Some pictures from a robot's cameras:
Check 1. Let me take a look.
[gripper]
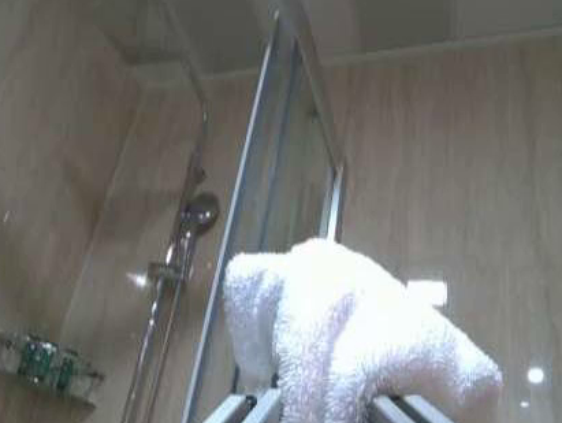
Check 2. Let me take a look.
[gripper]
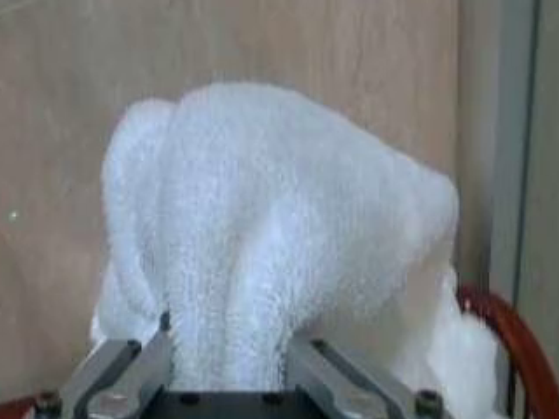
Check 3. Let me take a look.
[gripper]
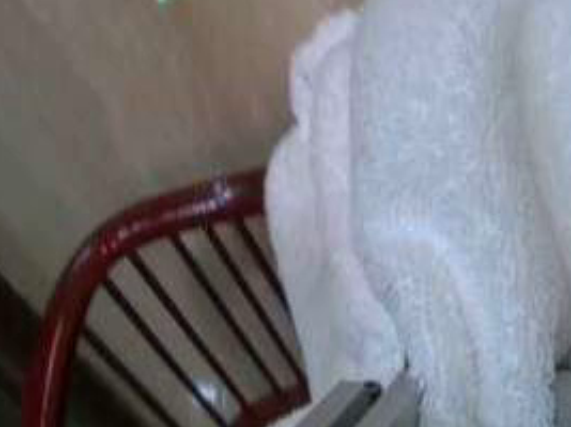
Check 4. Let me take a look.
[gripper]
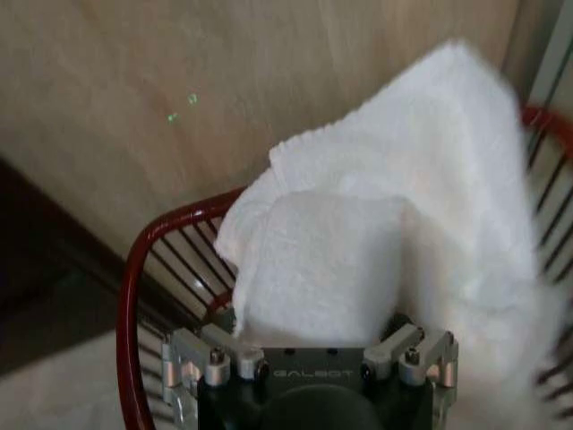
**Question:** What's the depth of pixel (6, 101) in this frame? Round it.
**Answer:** 23 cm

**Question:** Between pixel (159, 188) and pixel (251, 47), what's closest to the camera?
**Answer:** pixel (251, 47)

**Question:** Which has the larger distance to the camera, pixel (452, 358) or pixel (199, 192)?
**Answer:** pixel (199, 192)

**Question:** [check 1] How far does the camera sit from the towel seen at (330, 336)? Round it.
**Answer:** 19 cm

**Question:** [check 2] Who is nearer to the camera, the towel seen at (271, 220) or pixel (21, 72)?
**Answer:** the towel seen at (271, 220)

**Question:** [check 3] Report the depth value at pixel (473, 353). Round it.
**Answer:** 17 cm

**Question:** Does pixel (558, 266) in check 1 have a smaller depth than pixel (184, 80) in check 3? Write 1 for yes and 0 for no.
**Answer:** 0

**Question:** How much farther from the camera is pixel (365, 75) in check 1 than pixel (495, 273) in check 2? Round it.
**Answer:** 88 cm

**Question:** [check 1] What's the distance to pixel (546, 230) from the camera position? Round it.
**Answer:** 98 cm

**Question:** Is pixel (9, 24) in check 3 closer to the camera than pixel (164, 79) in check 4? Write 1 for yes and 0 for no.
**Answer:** 0

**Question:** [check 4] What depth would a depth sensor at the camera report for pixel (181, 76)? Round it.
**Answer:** 24 cm

